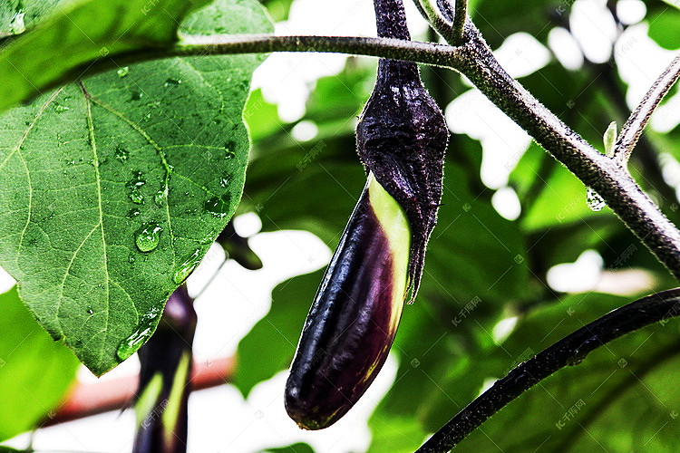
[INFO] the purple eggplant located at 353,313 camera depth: 23.7 centimetres
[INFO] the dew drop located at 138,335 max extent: 1.8 centimetres
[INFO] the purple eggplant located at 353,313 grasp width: 2.2 centimetres
